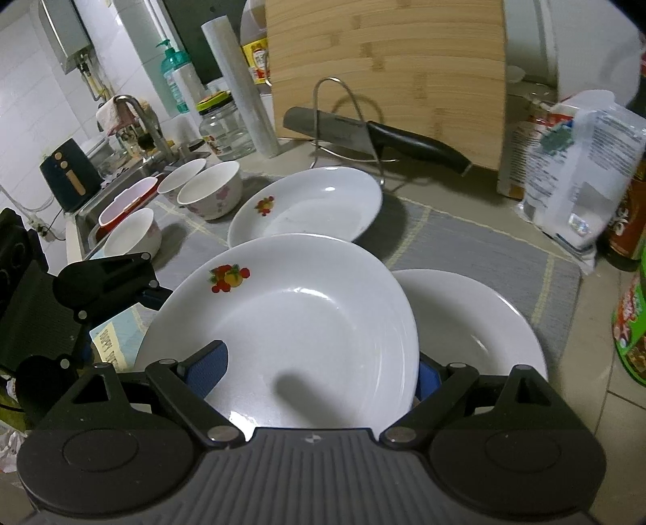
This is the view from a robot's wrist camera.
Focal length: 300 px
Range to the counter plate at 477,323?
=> Roughly 0.194 m.
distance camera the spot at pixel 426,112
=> Roughly 0.276 m.
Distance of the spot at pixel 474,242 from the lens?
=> Roughly 0.263 m.
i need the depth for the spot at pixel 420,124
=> Roughly 0.288 m.
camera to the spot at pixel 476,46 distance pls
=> Roughly 0.195 m.
